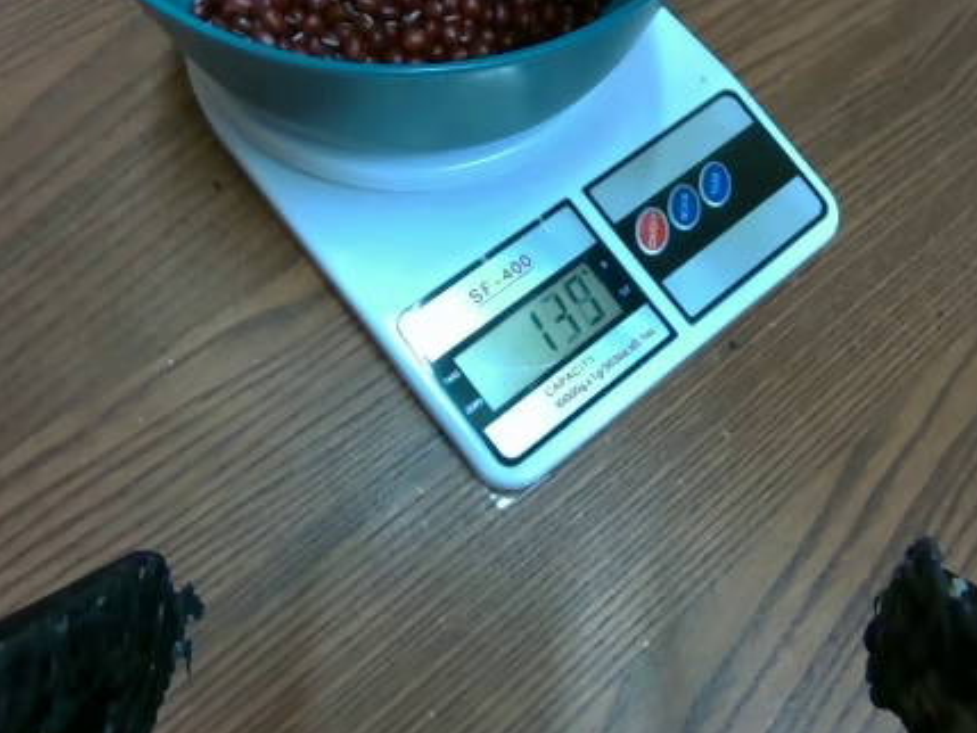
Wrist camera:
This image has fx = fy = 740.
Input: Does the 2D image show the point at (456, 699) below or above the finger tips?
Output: Below.
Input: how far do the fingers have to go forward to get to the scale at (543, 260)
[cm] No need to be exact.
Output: 15cm.
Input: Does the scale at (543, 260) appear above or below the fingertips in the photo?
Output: Above.
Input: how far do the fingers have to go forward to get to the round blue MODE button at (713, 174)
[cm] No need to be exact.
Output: 17cm.
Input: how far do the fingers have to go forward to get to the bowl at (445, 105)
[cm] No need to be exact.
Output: 10cm.
